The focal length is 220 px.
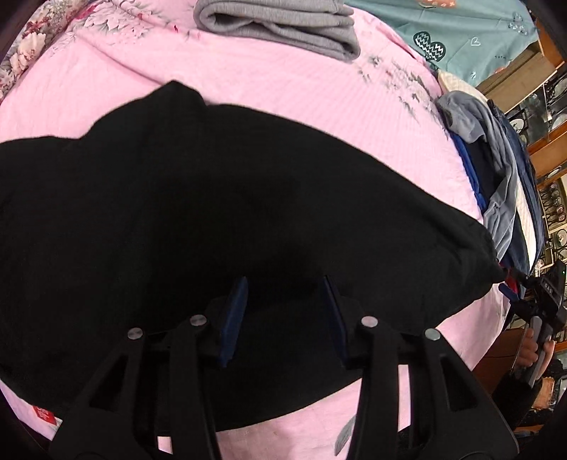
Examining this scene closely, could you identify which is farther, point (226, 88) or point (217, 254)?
point (226, 88)

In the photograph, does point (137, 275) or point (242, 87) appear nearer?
point (137, 275)

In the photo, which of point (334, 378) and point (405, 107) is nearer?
point (334, 378)

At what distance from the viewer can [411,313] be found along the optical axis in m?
0.16

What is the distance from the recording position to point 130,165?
0.10 meters

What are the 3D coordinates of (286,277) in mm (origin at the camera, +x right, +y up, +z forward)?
(2, -31, 128)

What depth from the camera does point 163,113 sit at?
117 millimetres

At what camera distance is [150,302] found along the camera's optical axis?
9.7cm

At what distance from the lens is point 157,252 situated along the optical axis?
0.10 metres

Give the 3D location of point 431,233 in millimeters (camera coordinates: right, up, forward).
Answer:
(158, -8, 193)

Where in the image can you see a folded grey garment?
[280, 28]

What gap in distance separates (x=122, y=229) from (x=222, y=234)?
0.06 metres

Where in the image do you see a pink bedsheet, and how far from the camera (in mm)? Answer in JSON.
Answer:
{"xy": [283, 88], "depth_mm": 200}

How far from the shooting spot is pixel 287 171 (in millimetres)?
148

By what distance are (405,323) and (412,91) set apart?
455 millimetres

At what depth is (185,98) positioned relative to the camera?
0.13 m

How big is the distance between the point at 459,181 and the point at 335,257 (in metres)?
0.38

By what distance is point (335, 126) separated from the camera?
209 mm

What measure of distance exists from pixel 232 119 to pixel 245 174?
4.9 centimetres
